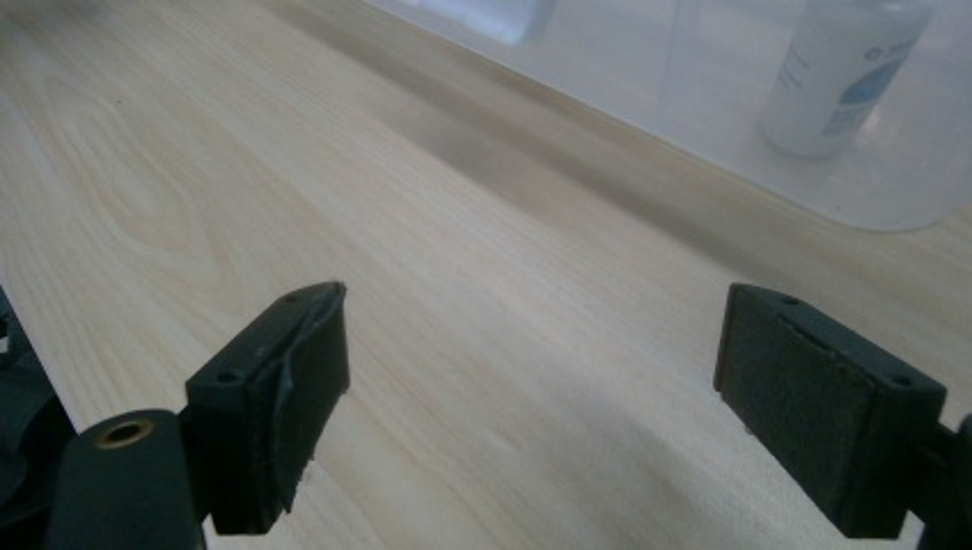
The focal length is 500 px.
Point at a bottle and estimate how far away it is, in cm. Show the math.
Position in the image: (842, 69)
Edge pixels: (793, 36), (882, 93)
Size in the image = √((882 - 793)² + (93 - 36)²) = 106 px
Actual size ≈ 3.1 cm
Depth = focal length × actual size / size in the image = 500 × 3.1 / 106 = 14.6 cm
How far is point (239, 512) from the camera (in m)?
0.067
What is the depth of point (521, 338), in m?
0.156
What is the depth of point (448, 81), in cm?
22.4
